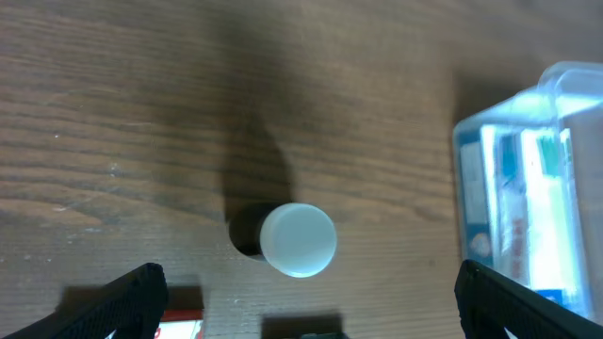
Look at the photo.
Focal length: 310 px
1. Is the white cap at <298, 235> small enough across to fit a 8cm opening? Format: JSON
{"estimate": true}
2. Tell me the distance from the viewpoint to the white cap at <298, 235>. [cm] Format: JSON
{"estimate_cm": 12.4}
